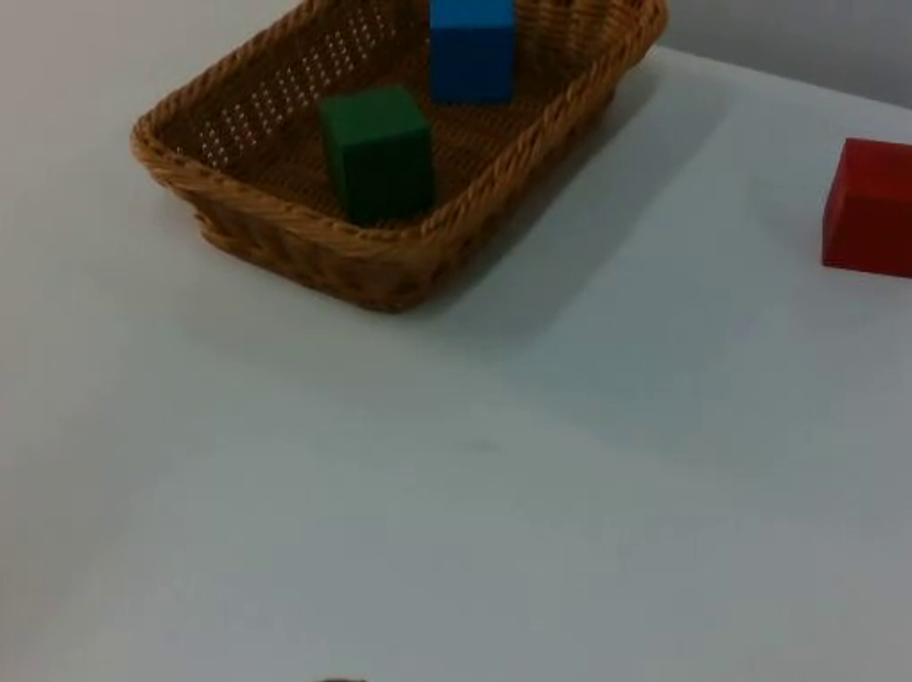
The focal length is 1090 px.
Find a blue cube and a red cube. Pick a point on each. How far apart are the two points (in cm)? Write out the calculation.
Blue cube: at (473, 31), depth ≈ 64.3 cm
Red cube: at (887, 201), depth ≈ 54.8 cm
Gap across the image ≈ 23.5 cm
Depth gap = 64.3 - 54.8 = 9.5 cm
Straight-line distance = sqrt(gap across the image^2 + depth gap^2) = sqrt(23.5^2 + 9.5^2) = 25.3 cm
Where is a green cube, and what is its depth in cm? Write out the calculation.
Position in the image: (377, 133)
Edges: (369, 90), (392, 218)
Apparent size = sqrt((392 - 369)^2 + (218 - 90)^2) = 130 px
Physical size ≈ 6.8 cm
Distance from the camera = focal length * physical size / apparent size = 1090 * 6.8 / 130 = 57.0 cm
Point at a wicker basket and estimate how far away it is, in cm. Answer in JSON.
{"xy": [230, 142], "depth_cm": 62.5}
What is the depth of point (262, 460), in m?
0.510
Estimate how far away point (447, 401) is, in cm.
53.2
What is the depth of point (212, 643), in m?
0.447
